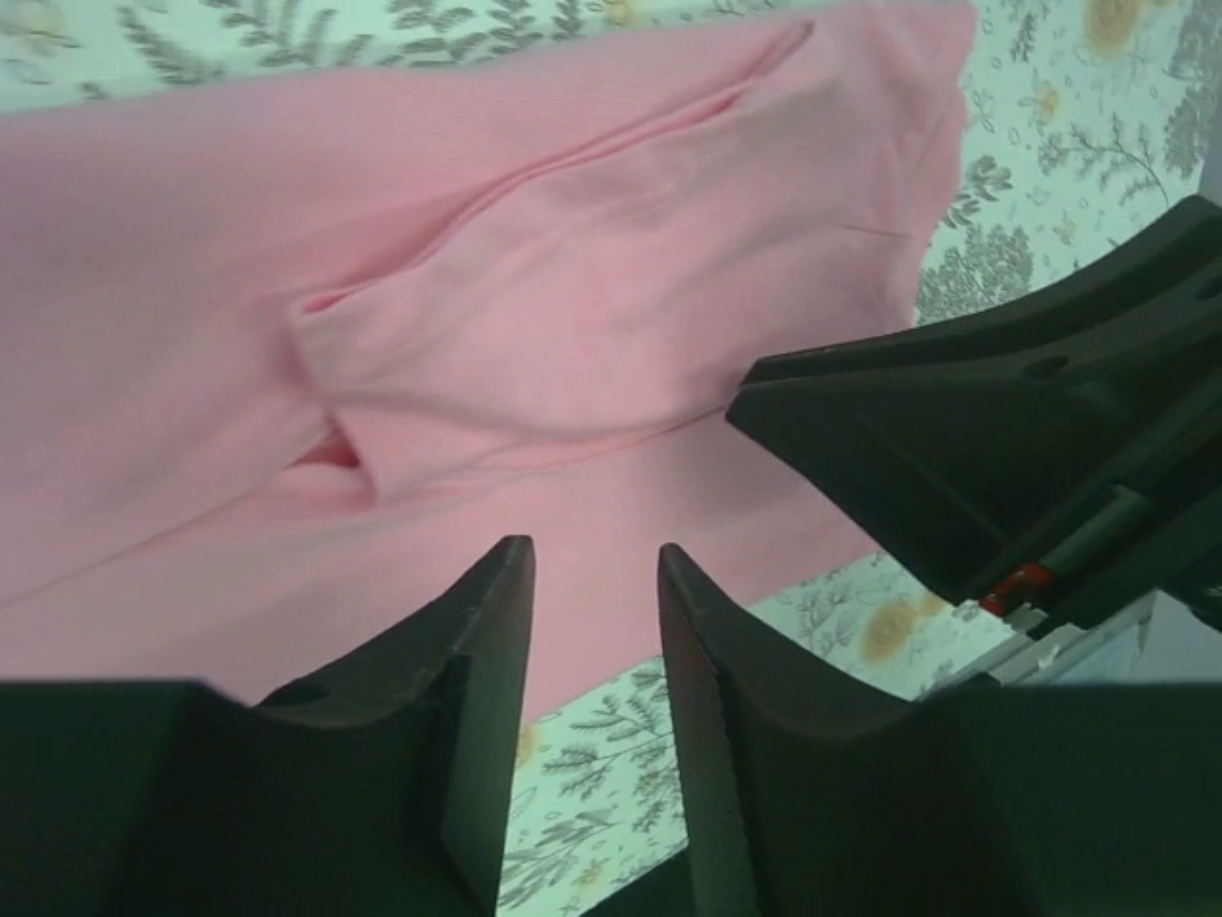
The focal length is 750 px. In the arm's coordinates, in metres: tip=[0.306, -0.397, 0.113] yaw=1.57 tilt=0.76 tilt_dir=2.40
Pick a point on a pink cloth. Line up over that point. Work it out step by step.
Pink cloth: at (346, 329)
Where the gripper would land: (447, 451)
Error right in the image ≈ -0.028 m
Error up in the image ≈ 0.040 m
Image right, in the arm's axes = (cos(yaw), sin(yaw)) = (cos(1.57), sin(1.57)) = (0.001, 1.000)
Image up, in the arm's axes = (-sin(yaw), cos(yaw)) = (-1.000, 0.001)
Move = error right × image right + error up × image up = -0.028 × (0.001, 1.000) + 0.040 × (-1.000, 0.001) = (-0.040, -0.028) m
Target = tip + move = (0.306, -0.397) + (-0.040, -0.028) = (0.266, -0.425) m
Distance to move = √((-0.040)² + (-0.028)²) = 0.049 m
Already lined up (within 0.02 m)? 0.049 ≥ 0.02, so no
